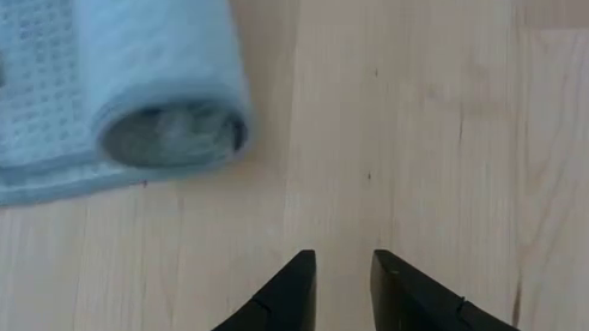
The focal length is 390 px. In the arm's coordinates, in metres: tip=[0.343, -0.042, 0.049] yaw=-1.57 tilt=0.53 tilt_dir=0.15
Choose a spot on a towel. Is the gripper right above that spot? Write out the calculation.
Towel: at (115, 89)
Where the gripper would land: (341, 274)
Error right in the picture: about -0.076 m
Error up in the picture: about 0.063 m
Picture right, in the arm's axes = (cos(yaw), sin(yaw)) = (cos(-1.57), sin(-1.57)) = (0.001, -1.000)
Picture up, in the arm's axes = (-sin(yaw), cos(yaw)) = (1.000, 0.001)
Move = error right * picture right + error up * picture up = -0.076 * (0.001, -1.000) + 0.063 * (1.000, 0.001) = (0.063, 0.076) m
Target = tip + move = (0.343, -0.042) + (0.063, 0.076) = (0.406, 0.034) m
Length of the move = sqrt(0.063^2 + 0.076^2) = 0.099 m
Lined up (within 0.02 m)? 0.099 >= 0.02, so no
